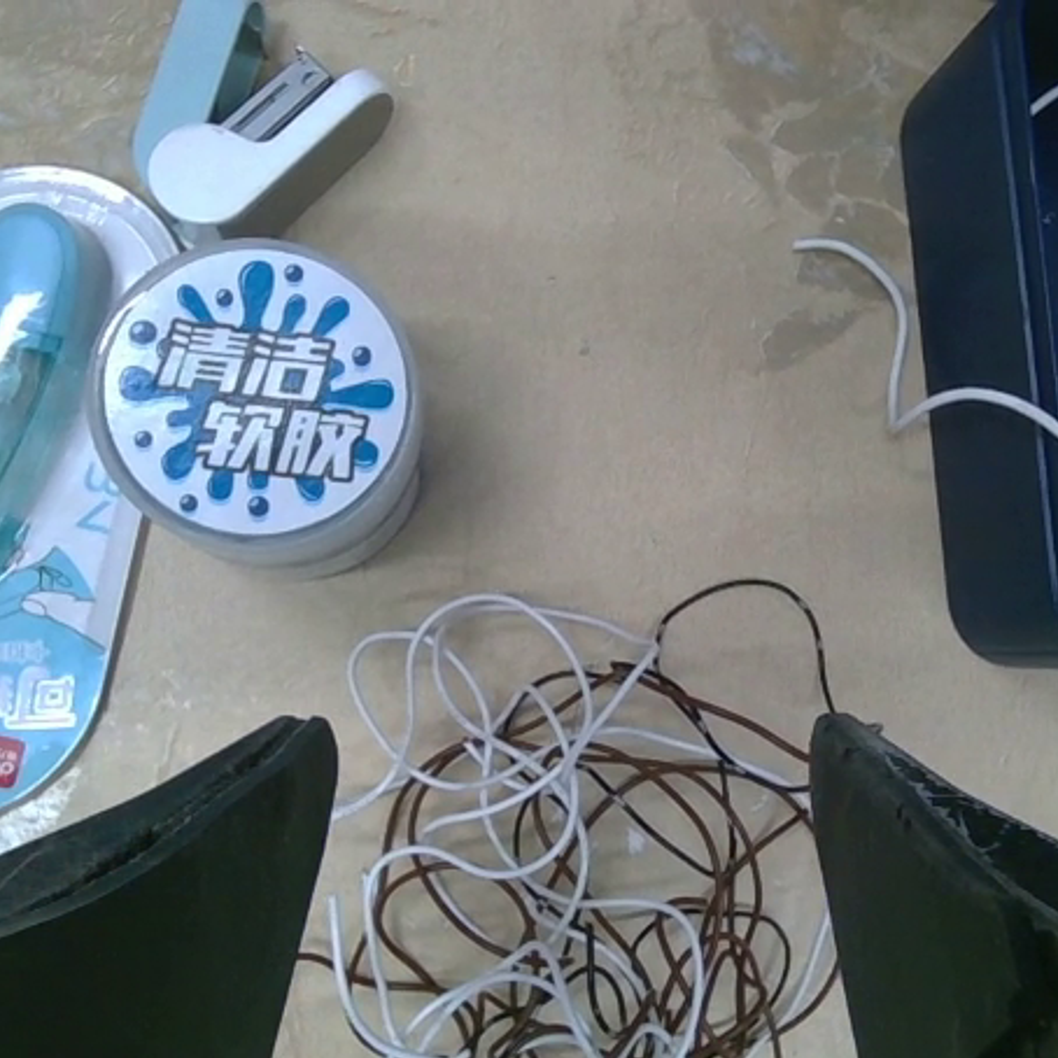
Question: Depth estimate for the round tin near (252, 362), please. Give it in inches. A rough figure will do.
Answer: 8 inches

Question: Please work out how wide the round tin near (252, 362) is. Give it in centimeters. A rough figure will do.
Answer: 6 centimeters

